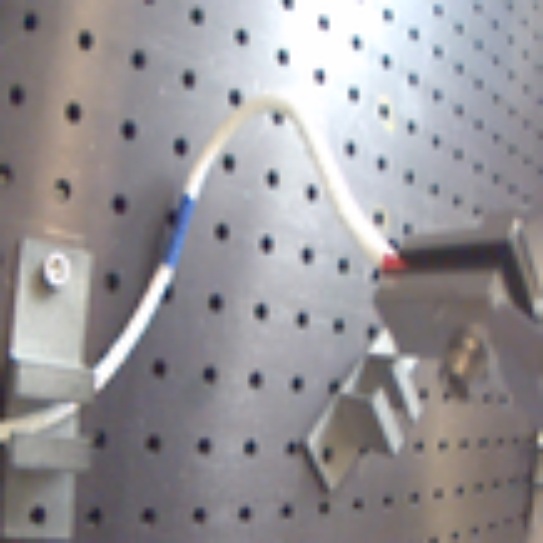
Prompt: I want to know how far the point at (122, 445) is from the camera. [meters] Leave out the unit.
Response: 0.213

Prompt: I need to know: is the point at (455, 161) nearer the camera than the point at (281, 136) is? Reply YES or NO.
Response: NO

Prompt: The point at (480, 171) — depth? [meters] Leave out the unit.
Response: 0.364

